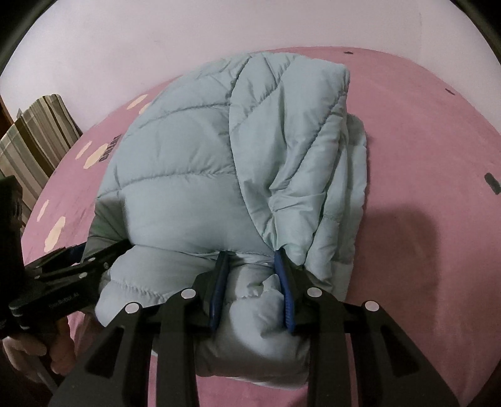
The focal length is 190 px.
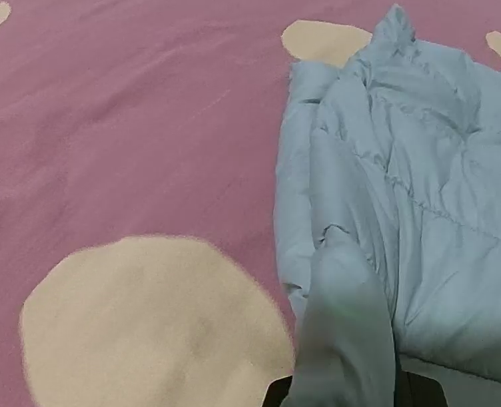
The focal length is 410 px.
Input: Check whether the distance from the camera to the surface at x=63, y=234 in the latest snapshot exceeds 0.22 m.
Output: No
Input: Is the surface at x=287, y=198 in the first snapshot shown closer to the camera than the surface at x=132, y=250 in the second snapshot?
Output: Yes
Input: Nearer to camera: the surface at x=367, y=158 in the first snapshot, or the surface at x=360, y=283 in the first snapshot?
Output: The surface at x=360, y=283 in the first snapshot
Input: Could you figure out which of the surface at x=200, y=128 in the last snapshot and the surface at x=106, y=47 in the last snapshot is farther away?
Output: The surface at x=106, y=47 in the last snapshot
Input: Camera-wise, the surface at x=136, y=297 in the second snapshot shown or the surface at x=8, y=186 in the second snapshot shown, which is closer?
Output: The surface at x=136, y=297 in the second snapshot shown
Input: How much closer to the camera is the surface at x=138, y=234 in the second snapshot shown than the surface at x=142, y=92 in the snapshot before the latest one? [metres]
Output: 0.394 m
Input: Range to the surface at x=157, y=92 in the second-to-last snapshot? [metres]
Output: Approximately 0.493 m
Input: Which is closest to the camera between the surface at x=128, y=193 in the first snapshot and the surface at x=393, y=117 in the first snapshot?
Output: The surface at x=128, y=193 in the first snapshot
